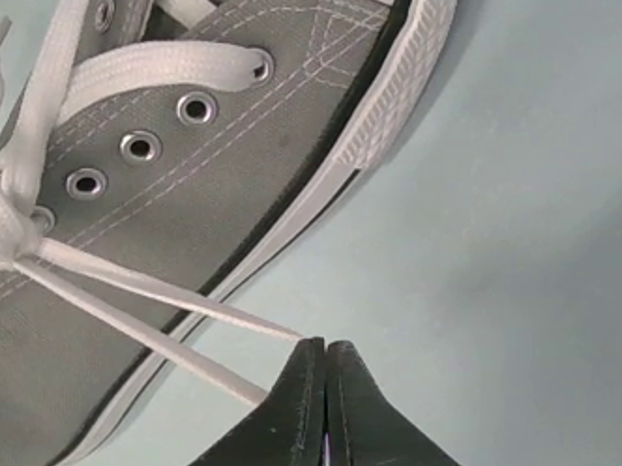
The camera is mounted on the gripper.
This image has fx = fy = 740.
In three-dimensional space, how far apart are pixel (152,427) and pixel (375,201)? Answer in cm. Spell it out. Eleven centimetres.
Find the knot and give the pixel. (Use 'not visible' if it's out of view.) (8,233)
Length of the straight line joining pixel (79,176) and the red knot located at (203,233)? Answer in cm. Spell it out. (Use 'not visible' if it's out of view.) not visible
